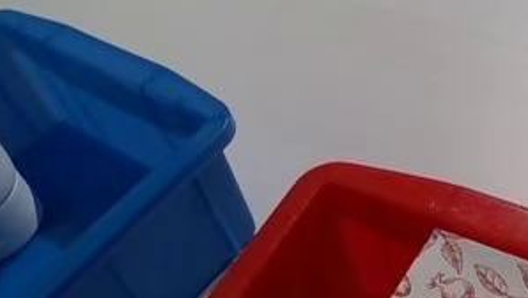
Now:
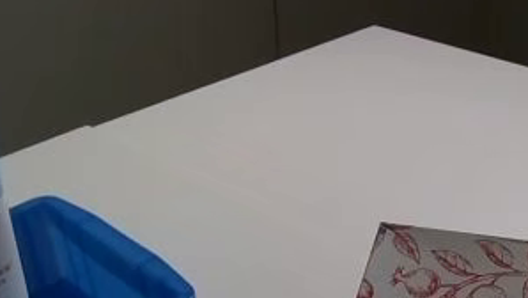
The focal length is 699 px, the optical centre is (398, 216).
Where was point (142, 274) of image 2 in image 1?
[150, 98]
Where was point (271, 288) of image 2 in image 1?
[336, 84]
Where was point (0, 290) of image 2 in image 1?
out of view
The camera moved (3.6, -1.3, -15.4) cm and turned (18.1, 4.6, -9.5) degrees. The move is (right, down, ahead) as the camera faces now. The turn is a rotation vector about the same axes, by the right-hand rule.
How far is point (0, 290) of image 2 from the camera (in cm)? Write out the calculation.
Same point in image 1: out of view, so can't triangulate
Depth ≈ 44.1 cm
